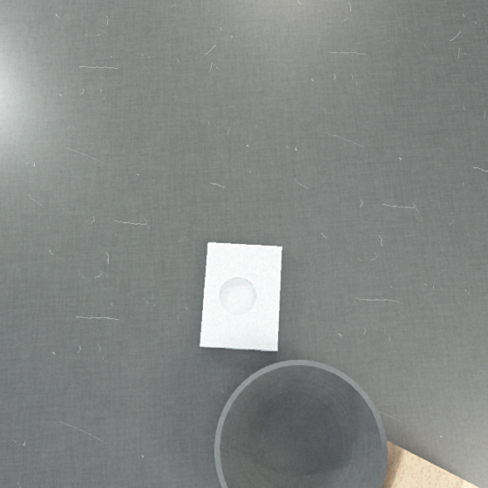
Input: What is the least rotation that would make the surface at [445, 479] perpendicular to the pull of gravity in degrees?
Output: 90 deg
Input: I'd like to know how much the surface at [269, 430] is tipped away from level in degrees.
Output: 0 deg
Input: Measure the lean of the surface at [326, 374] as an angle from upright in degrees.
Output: 18 deg
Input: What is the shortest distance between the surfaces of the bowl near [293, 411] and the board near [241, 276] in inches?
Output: 1.0 in
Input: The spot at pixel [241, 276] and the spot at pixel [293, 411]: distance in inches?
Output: 4.6 in
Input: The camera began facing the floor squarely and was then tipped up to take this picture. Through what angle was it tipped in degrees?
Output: 14 deg
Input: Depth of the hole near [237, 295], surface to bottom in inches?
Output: 0.2 in
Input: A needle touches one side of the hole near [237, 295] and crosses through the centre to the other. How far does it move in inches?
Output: 1.3 in
